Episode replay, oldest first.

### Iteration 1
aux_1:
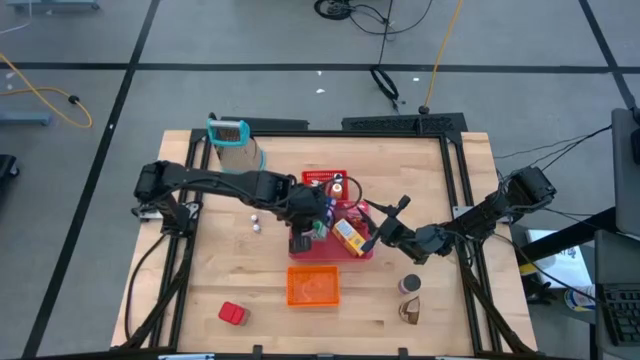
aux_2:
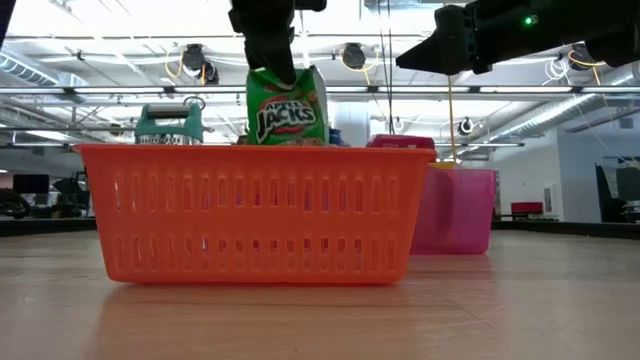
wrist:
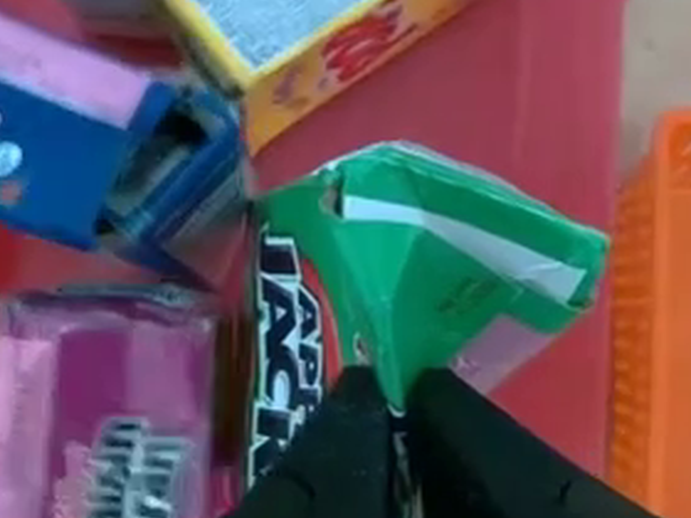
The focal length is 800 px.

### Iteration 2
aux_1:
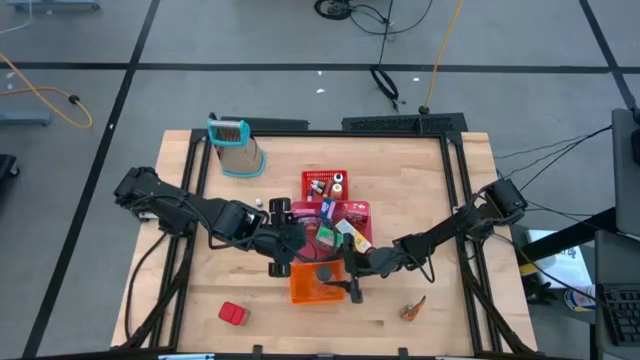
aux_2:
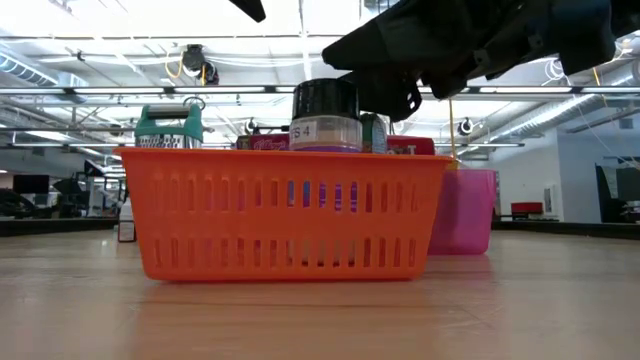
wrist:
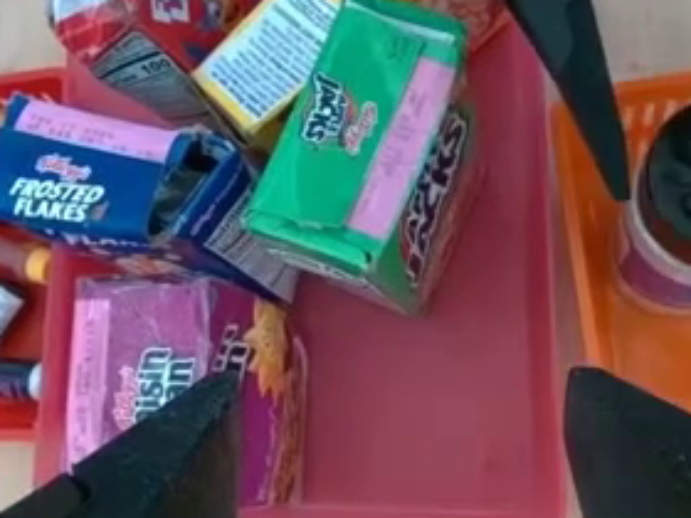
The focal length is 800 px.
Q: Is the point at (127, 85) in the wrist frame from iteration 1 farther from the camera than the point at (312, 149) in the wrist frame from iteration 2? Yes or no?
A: No
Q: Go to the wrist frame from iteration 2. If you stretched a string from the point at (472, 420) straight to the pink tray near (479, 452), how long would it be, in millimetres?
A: 13 mm
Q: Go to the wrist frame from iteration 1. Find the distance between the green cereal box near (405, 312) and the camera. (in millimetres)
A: 99 mm
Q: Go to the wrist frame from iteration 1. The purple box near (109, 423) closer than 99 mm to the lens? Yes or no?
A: No
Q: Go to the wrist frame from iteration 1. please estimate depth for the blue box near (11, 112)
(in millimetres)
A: 142 mm
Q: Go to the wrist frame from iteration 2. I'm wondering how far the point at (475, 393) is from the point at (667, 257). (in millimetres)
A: 117 mm
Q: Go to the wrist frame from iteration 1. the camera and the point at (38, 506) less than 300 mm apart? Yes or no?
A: Yes
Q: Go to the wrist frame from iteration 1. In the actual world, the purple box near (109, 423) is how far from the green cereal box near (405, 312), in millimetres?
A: 75 mm
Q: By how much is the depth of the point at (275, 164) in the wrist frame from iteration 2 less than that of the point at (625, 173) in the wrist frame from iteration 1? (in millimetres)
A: 56 mm
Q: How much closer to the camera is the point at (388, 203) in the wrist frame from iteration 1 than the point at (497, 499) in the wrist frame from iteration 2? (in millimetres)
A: 208 mm
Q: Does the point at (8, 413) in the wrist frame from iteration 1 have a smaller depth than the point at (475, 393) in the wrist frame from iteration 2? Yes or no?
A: Yes
